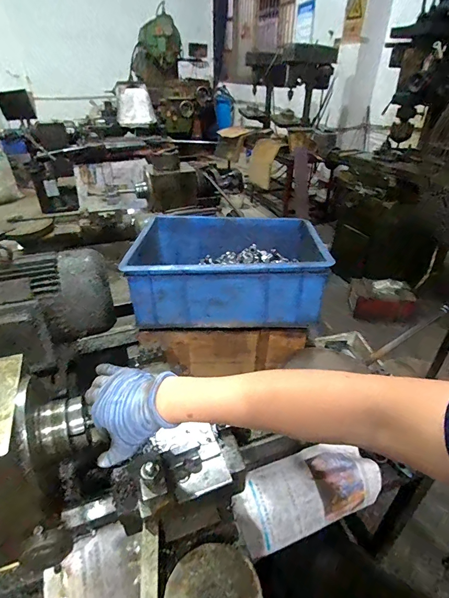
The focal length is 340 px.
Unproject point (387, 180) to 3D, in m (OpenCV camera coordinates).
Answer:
(1.029, -0.752, 2.168)

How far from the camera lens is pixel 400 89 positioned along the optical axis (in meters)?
2.048

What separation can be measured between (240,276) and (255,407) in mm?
335

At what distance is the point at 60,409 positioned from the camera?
444 millimetres

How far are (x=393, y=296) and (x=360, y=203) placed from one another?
68.9cm

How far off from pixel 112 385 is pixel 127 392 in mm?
30

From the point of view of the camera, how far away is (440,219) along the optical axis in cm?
218.3

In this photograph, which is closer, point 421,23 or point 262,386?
point 262,386

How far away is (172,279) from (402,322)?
209.9 cm

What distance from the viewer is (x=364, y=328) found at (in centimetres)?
236.8

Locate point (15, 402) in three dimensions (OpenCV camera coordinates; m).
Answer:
(-0.242, 0.120, 0.398)

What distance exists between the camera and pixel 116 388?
1.330 ft

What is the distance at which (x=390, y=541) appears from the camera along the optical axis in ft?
3.281

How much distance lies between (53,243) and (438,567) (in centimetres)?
163.5

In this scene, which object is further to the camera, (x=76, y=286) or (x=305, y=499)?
(x=76, y=286)

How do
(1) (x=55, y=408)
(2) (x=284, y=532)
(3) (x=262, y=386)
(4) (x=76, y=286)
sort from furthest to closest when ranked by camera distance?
(4) (x=76, y=286) → (2) (x=284, y=532) → (1) (x=55, y=408) → (3) (x=262, y=386)

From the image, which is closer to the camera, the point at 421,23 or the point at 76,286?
the point at 76,286

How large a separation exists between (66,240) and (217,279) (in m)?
0.885

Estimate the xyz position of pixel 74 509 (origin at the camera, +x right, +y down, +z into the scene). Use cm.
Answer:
(-20.1, 28.1, 45.8)

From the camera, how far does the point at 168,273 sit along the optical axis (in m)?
0.632

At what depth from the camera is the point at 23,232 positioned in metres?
1.240

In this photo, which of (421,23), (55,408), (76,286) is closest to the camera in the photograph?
(55,408)

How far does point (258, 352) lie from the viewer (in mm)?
744
